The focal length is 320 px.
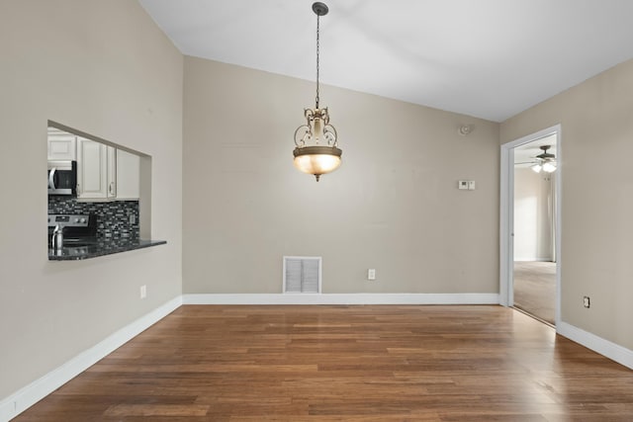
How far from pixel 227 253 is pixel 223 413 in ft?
7.75

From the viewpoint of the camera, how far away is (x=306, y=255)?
4121 mm

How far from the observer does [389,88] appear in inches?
153

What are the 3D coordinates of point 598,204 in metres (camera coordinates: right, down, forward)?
(2.42, -0.06, 2.76)

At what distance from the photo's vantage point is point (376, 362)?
2527mm

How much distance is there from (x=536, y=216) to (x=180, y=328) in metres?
9.04

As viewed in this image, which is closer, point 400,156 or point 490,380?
point 490,380

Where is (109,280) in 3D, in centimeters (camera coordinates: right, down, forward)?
(-171, 57, 265)

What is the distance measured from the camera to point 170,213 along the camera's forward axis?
3754 millimetres

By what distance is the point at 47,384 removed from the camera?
204 centimetres

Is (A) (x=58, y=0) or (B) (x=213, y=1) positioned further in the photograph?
(B) (x=213, y=1)

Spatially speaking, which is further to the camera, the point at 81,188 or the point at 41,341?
the point at 81,188

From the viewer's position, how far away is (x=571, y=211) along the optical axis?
120 inches

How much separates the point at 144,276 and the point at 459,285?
3711mm

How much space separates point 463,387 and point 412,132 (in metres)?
3.00

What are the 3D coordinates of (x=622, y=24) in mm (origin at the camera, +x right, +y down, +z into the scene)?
(2043, -1248, 2146)

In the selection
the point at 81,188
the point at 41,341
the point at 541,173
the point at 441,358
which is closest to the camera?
the point at 41,341

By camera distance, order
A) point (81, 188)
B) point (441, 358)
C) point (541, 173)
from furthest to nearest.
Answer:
point (541, 173) > point (81, 188) > point (441, 358)

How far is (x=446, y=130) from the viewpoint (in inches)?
165

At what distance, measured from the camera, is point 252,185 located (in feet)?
13.4

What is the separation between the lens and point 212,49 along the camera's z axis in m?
3.80

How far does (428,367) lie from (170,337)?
7.50ft

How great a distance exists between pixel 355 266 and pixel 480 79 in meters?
2.51
